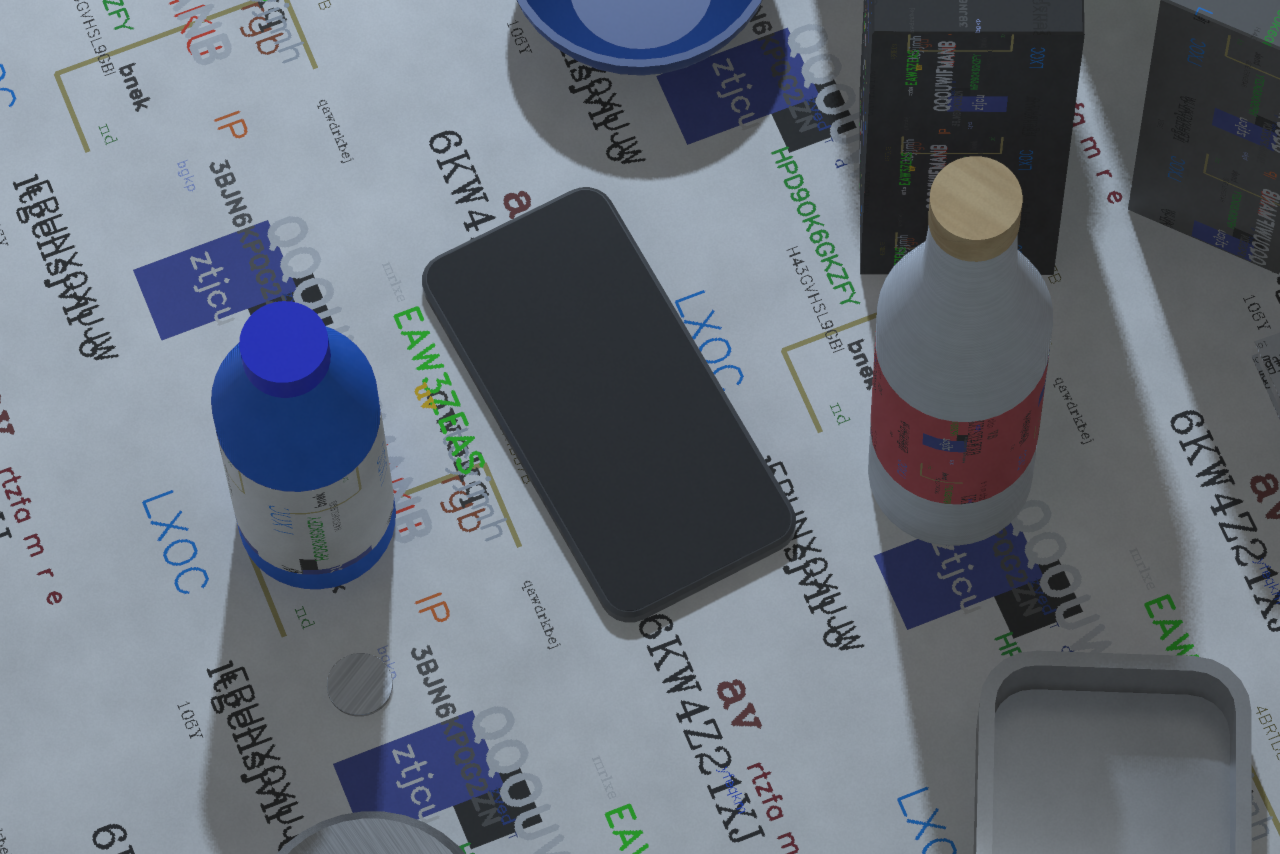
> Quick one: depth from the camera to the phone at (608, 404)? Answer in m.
About 1.98 m.
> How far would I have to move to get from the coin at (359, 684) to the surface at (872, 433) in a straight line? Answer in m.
That's roughly 0.20 m.
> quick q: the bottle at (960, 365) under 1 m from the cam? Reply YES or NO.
NO.
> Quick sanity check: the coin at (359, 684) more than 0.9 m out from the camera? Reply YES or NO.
YES.
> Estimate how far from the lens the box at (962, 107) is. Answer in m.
Maybe 1.88 m.
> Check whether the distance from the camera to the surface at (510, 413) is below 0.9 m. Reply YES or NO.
NO.
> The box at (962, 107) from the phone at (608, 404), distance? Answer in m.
Somewhere around 0.19 m.
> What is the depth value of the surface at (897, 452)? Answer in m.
Somewhere near 1.91 m.
